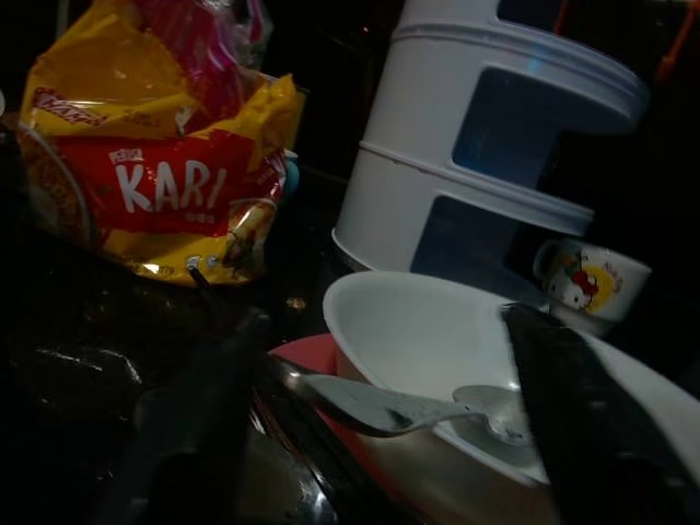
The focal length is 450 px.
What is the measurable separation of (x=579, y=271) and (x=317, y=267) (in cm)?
25.8

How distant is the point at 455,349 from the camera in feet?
0.74

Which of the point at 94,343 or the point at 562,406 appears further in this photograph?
the point at 94,343

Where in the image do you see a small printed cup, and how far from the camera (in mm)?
(590, 283), 427 mm

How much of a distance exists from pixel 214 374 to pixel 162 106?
22.9 cm

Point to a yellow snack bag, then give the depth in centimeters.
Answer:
(153, 186), 25.1 centimeters

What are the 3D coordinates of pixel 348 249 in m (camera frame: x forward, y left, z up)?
(0.426, 0.005, 0.008)

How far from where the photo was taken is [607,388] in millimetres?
72

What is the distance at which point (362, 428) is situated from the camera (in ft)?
0.28

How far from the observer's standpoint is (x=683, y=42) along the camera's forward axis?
1.088 feet

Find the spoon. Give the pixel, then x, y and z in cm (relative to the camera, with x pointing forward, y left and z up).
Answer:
[417,408], at (10.3, -1.5, -3.5)

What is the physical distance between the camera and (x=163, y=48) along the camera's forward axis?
0.902 ft

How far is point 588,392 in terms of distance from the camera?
0.07 meters

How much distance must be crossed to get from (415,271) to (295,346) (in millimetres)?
225

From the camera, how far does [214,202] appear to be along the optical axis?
27.7 cm

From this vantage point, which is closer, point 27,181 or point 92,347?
point 92,347

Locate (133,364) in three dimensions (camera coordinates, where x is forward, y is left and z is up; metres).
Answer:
(0.189, 0.095, -0.046)

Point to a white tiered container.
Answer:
(492, 153)

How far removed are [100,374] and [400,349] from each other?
13.0cm

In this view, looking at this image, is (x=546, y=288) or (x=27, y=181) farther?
(x=546, y=288)

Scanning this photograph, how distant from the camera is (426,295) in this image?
0.752ft
